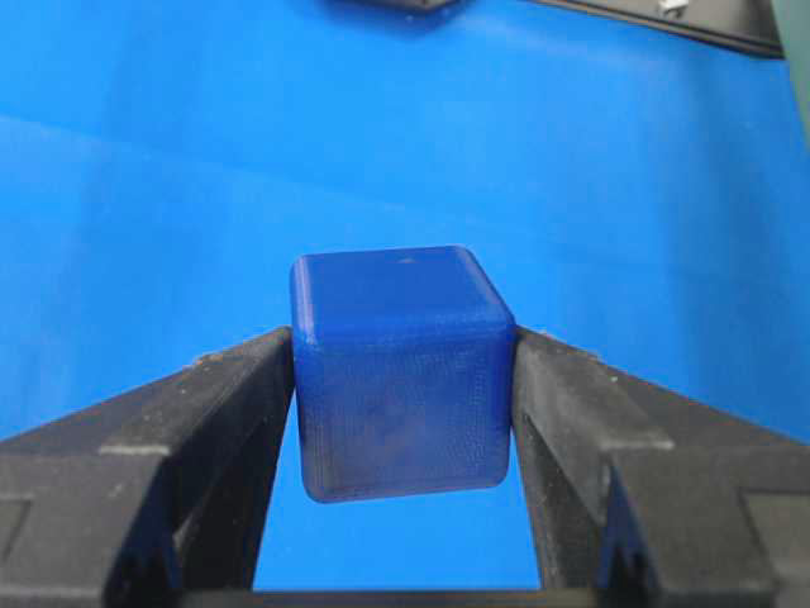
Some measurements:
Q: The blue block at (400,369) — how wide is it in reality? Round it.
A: That'd be about 4cm.
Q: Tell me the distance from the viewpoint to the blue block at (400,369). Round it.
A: That's 14cm.
